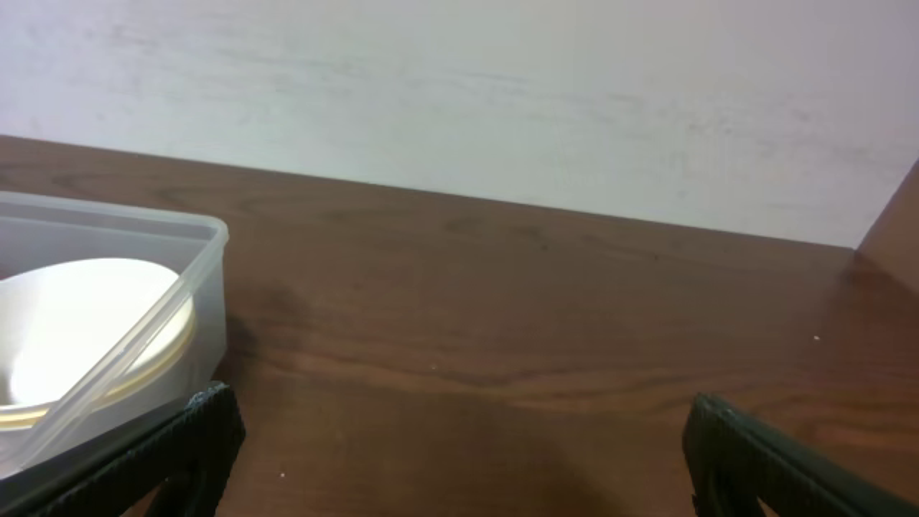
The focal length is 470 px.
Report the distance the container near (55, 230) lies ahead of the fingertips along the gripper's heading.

7.7 inches

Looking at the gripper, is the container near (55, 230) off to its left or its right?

left

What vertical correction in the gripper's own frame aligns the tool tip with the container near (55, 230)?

1.3 inches down

